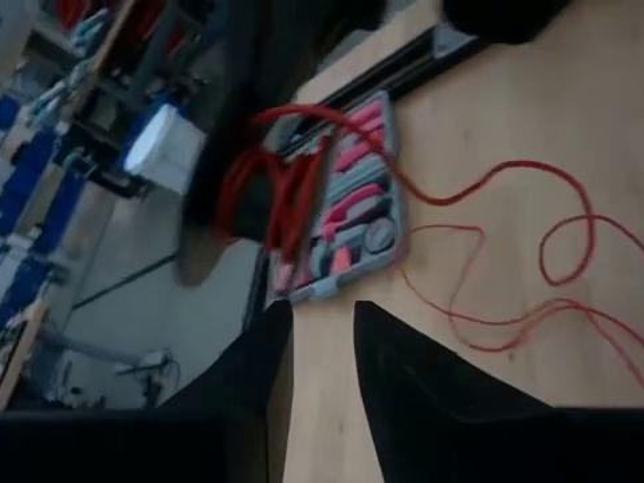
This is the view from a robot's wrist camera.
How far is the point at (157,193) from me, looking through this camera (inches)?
approximately 160in
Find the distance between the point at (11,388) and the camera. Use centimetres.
approximately 191cm
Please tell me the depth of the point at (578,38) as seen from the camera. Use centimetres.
approximately 42cm
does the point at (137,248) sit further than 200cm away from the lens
yes
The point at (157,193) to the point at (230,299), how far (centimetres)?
approximately 220cm
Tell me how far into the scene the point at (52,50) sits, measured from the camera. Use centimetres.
approximately 383cm
